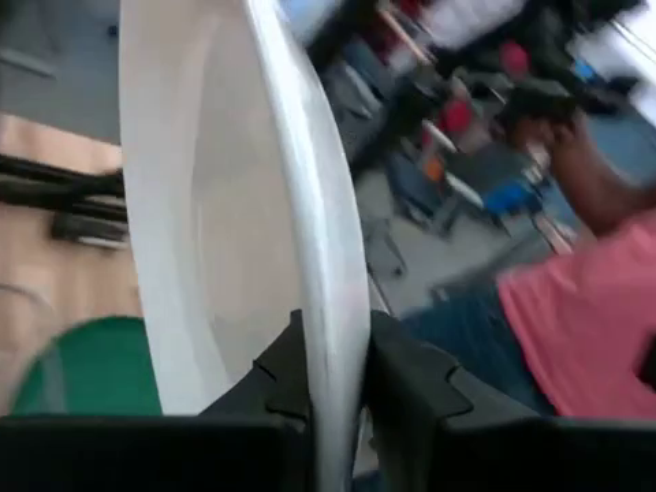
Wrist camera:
The point at (181, 114) or the point at (82, 208), which one's closer? point at (181, 114)
Find the distance between the point at (174, 295) and the camera. Use centimetres. Number only. 20.5
Next: the point at (122, 205) or the point at (319, 321), which is closer to the camera? point at (319, 321)
